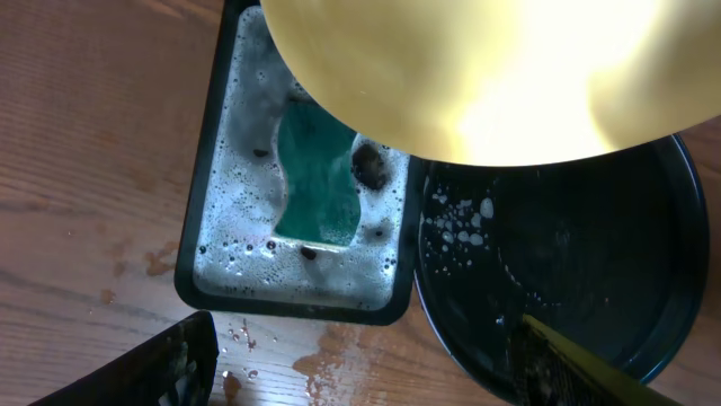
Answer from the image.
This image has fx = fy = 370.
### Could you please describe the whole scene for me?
A dark-rimmed rectangular tray with sudsy water and a green piece in it sits on a wet wooden surface. Beside it is a round black container with some foam inside, and a shiny yellowish rounded object covers part of the view at the top. Dark gripper fingers show along the bottom edge.

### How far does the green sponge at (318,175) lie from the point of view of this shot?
315 mm

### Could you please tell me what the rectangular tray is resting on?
A wooden surface

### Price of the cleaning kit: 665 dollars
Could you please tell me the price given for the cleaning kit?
665 dollars

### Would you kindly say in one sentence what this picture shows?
The picture shows a robot gripper's view of a soapy rectangular tray holding a green piece, next to a round black container and below a yellowish rounded object.

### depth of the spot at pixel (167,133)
312 mm

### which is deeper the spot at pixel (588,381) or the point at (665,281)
The point at (665,281)

